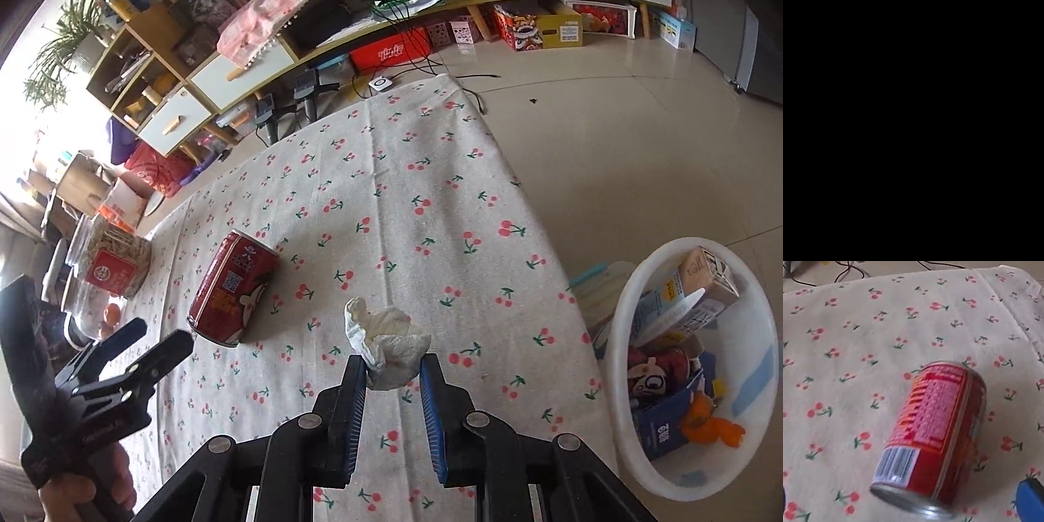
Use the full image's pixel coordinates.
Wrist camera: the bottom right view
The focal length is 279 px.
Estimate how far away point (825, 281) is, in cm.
80.4
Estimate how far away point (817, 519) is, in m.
0.16
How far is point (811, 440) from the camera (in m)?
0.19
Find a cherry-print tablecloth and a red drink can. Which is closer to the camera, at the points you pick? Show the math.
Cherry-print tablecloth: at (821, 372), depth ≈ 21.8 cm
Red drink can: at (934, 438), depth ≈ 14.0 cm
Depths: 14.0 < 21.8
Answer: red drink can
